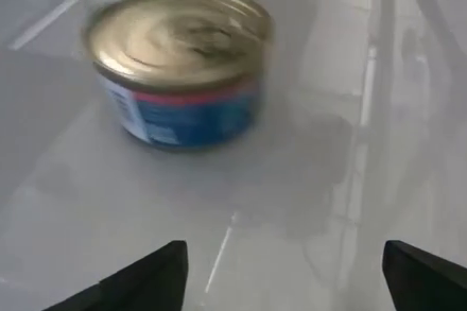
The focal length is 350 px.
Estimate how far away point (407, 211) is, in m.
0.159
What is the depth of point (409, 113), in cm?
19.8
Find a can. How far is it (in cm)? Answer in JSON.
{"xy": [178, 49], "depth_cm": 15.1}
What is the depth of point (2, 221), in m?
0.149
